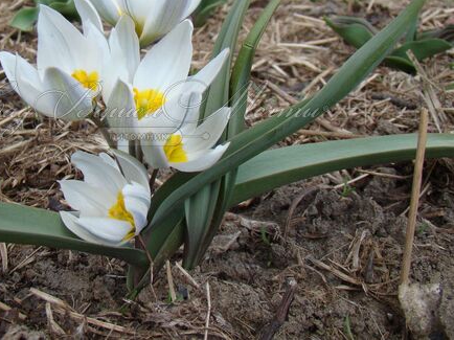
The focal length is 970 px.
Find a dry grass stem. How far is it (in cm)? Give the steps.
Location: (414, 194)
Edge pixels: (404, 284), (425, 108)
Span in pixels = √((425 - 404)² + (284 - 108)²) = 177 px
Real span ≈ 5.9 cm
Distance from the camera = focal length · real span / span in pixels = 970 · 5.9 / 177 = 32.3 cm
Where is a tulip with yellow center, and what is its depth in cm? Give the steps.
Location: (62, 64)
Edge pixels: (41, 113), (89, 1)
Span in pixels = √((89 - 41)² + (113 - 1)²) = 122 px
Real span ≈ 3.8 cm
Distance from the camera = focal length · real span / span in pixels = 970 · 3.8 / 122 = 30.2 cm
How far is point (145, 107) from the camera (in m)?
0.300
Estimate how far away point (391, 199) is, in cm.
41.0
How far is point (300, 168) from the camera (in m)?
0.327
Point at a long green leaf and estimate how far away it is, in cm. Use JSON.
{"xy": [219, 98], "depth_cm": 33.0}
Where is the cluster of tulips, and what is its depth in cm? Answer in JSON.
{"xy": [125, 84], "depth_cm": 28.2}
